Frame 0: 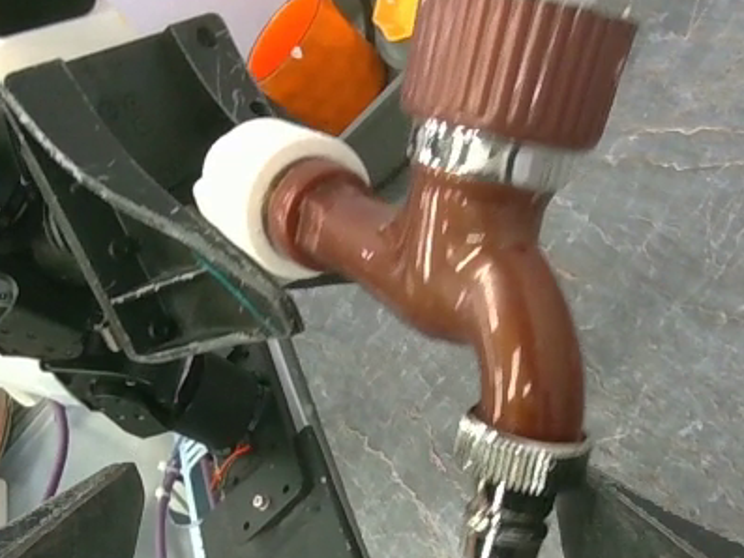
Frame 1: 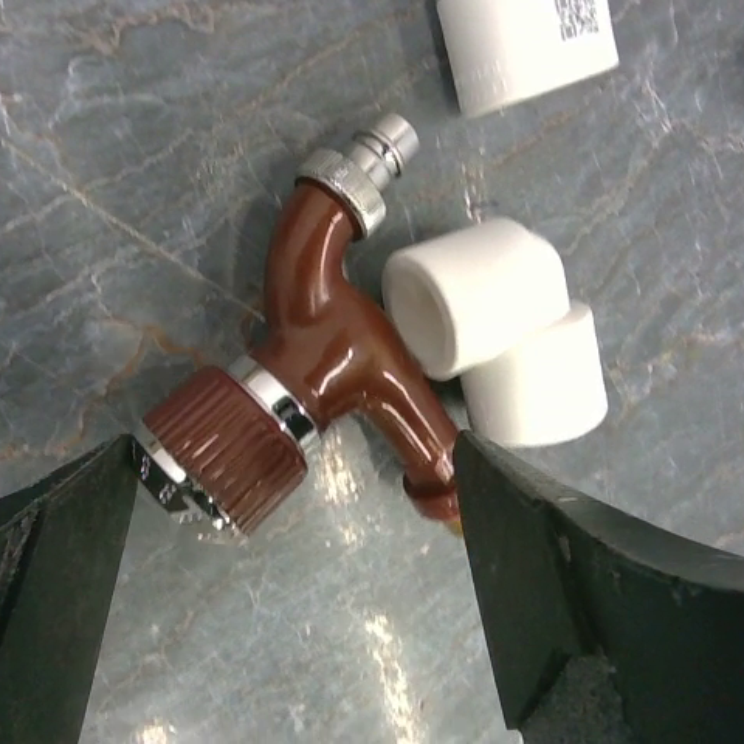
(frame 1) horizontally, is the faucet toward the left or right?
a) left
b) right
a
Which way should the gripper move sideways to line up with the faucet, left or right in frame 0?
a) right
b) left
a
